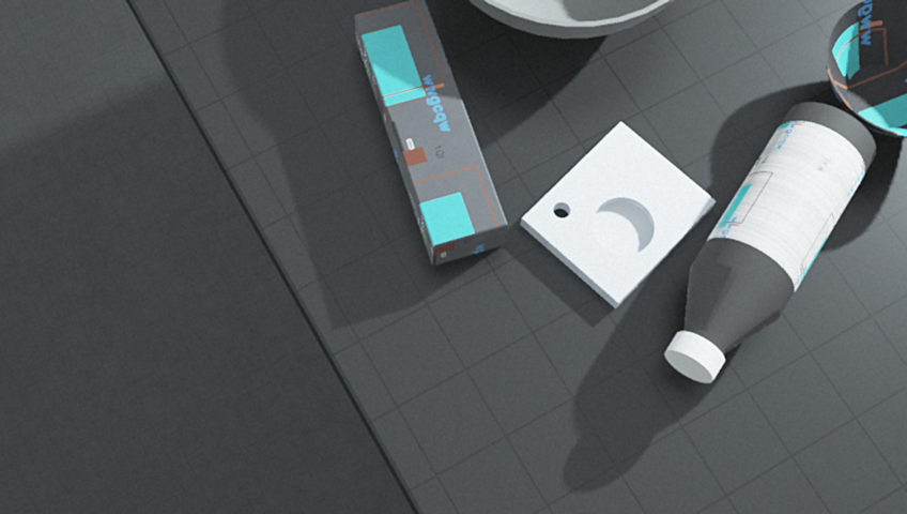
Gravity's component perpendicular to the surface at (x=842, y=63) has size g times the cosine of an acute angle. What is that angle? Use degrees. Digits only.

55

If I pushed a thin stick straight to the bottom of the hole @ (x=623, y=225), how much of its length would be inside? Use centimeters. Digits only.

0.6

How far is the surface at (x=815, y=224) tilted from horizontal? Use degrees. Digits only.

40

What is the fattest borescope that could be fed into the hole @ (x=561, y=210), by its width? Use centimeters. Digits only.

1.1

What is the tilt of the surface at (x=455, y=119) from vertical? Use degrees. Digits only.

90

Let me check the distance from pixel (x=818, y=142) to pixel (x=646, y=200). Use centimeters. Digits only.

10.4

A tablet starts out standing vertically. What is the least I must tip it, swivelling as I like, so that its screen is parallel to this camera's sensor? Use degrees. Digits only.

69

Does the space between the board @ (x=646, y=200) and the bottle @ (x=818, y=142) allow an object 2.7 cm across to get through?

No

